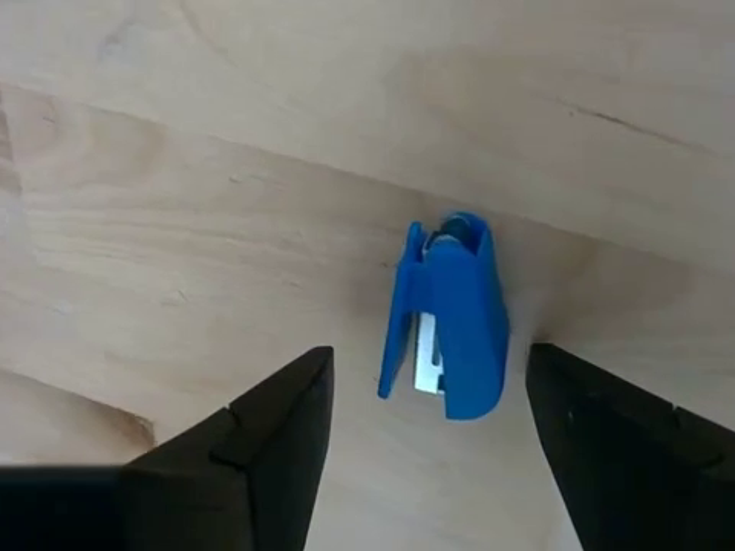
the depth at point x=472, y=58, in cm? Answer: I'd say 8 cm.
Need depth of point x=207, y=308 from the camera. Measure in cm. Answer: That's 12 cm.
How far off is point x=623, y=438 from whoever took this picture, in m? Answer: Approximately 0.07 m.
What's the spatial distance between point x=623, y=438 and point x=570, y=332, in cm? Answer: I get 3 cm.
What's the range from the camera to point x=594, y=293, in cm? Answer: Around 9 cm.
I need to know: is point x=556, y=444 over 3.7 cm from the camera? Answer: yes
